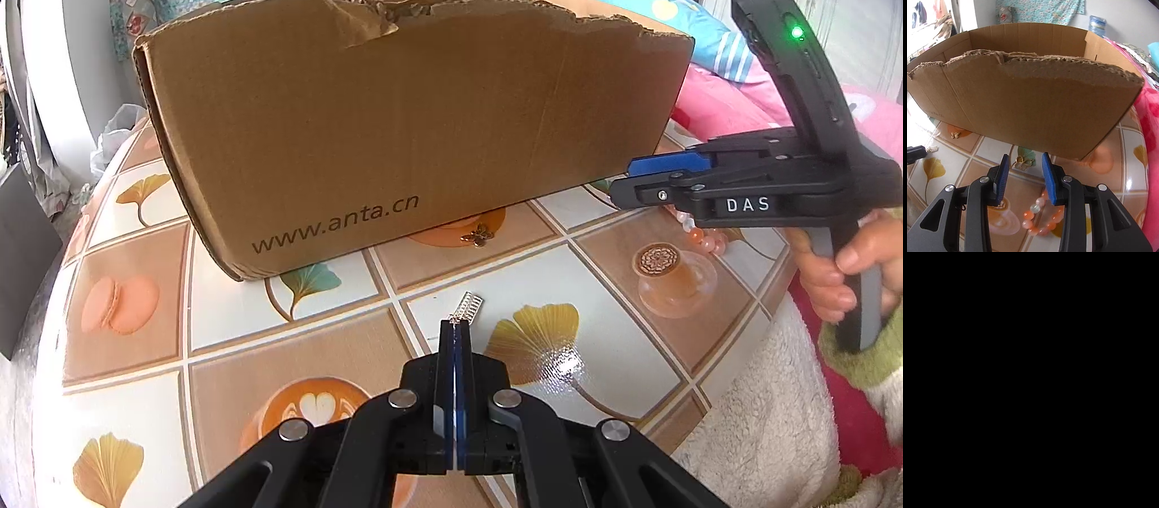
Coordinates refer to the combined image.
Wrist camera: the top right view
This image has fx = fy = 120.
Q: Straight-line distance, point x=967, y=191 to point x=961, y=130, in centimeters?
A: approx. 11.7cm
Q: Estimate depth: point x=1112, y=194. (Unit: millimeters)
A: approx. 57mm
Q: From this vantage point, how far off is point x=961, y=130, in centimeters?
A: approx. 15.7cm
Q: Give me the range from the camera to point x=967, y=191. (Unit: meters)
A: approx. 0.065m
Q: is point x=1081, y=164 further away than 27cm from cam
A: no
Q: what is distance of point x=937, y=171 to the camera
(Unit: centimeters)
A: approx. 11.5cm
